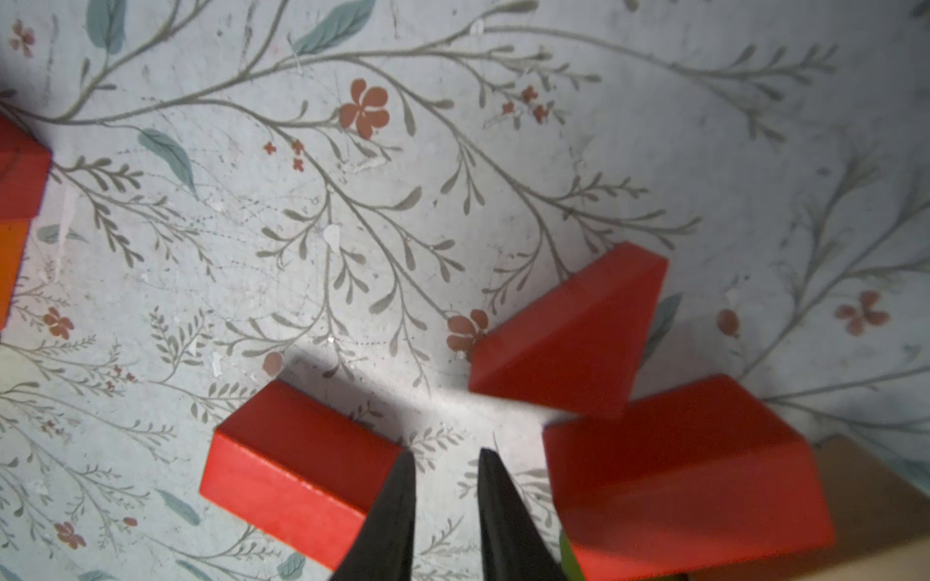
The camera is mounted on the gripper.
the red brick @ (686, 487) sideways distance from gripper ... 6cm right.
